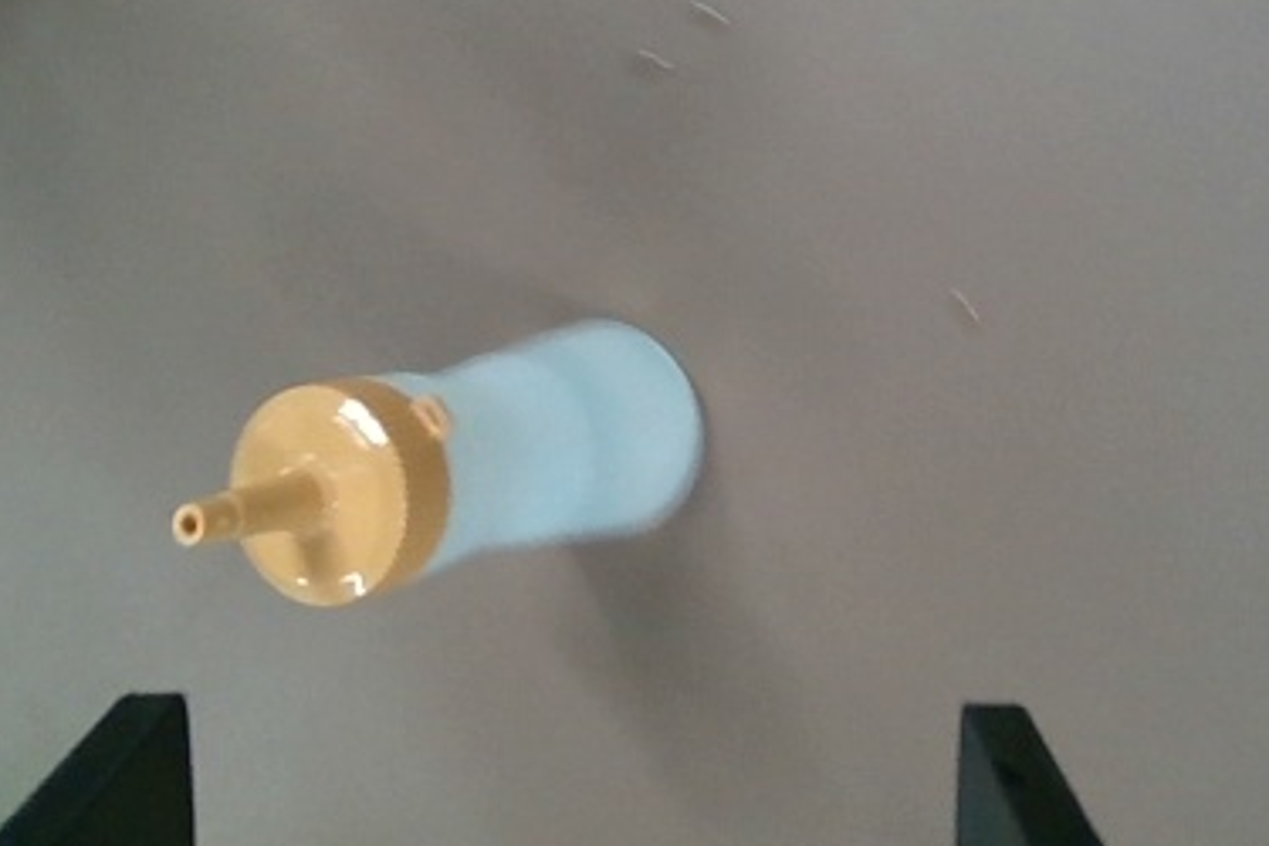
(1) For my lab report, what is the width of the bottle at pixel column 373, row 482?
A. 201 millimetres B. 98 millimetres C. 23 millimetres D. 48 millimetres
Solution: D
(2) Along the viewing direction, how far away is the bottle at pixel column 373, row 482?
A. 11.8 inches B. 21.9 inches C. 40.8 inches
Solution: A
